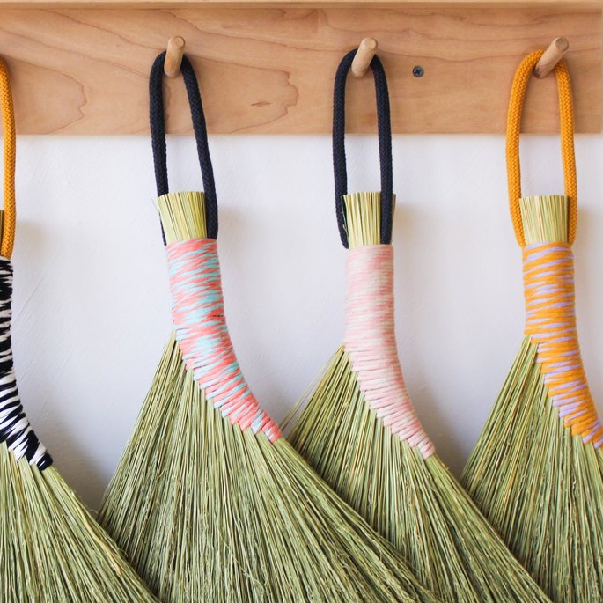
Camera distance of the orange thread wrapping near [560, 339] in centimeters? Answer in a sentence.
From the lens, the orange thread wrapping near [560, 339] is about 65.1 cm away.
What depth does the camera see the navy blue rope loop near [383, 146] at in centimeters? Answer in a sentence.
Looking through the camera, the navy blue rope loop near [383, 146] is about 64.7 cm away.
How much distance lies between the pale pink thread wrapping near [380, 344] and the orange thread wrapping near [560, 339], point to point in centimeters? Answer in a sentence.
As the crow flies, the pale pink thread wrapping near [380, 344] to the orange thread wrapping near [560, 339] is 10.8 cm.
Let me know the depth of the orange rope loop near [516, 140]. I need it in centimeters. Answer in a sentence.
The range from the camera to the orange rope loop near [516, 140] is 66.1 cm.
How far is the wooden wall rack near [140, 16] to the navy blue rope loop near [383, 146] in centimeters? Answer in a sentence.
A straight line from the wooden wall rack near [140, 16] to the navy blue rope loop near [383, 146] would be 16.2 cm long.
